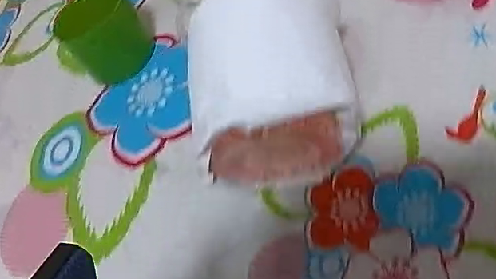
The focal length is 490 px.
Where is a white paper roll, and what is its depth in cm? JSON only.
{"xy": [266, 53], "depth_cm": 18.2}
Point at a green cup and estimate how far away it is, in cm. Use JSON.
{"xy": [101, 31], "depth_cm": 26.4}
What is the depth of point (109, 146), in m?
0.26
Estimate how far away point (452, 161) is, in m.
0.20
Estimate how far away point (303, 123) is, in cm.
18.0
